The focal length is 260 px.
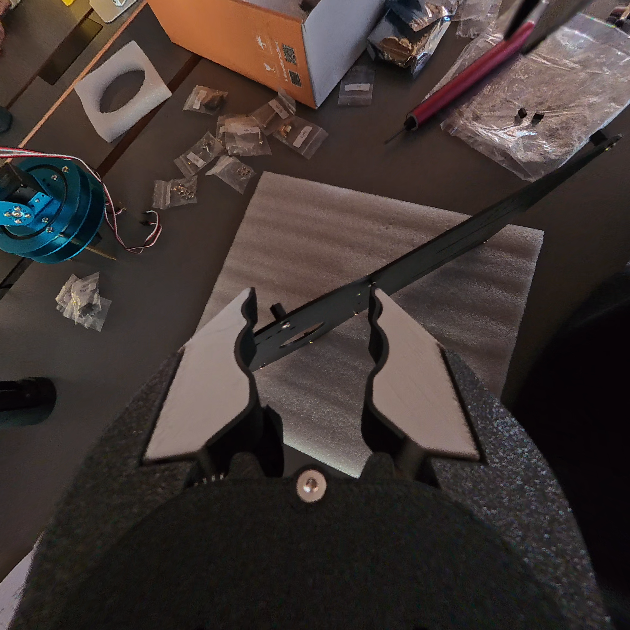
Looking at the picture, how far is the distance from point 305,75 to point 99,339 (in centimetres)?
39.3

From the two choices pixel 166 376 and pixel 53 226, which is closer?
pixel 166 376

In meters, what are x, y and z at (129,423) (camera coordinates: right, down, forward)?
(-0.047, 0.028, 0.067)

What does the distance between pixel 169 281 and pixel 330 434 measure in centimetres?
25.9

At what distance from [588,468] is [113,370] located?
455 millimetres

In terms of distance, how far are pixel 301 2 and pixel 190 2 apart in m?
0.129

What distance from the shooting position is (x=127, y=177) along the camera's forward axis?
1.213ft

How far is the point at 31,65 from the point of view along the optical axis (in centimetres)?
88.4

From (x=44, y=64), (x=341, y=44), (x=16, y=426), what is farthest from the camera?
(x=44, y=64)

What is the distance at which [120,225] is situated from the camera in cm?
35.6

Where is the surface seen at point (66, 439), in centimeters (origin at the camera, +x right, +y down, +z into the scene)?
(-29.1, 14.5, 30.9)

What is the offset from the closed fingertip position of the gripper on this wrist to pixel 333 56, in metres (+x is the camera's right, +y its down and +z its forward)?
(0.021, -0.281, 0.150)

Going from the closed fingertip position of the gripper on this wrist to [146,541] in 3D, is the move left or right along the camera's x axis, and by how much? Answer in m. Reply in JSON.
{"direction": "left", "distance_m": 0.028}

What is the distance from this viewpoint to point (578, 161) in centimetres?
14.4

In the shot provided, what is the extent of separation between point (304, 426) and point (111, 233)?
1.166 ft

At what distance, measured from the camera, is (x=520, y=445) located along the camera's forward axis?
63 mm

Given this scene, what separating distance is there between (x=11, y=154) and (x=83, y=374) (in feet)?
0.762

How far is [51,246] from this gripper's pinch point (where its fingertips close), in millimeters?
317

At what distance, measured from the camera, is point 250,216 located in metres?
0.320

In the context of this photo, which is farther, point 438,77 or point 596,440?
point 438,77

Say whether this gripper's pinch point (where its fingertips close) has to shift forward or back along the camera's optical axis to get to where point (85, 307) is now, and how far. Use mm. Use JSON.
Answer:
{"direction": "forward", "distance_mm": 174}

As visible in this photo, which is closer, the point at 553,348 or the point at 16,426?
the point at 553,348

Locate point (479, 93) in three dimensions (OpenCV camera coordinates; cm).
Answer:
(18.5, -25.0, 29.8)

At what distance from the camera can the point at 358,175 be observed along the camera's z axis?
307mm

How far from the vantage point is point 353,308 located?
0.219m

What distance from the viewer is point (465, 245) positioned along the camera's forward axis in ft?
0.721

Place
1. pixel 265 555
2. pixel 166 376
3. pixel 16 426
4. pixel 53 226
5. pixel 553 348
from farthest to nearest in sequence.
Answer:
1. pixel 16 426
2. pixel 53 226
3. pixel 553 348
4. pixel 166 376
5. pixel 265 555
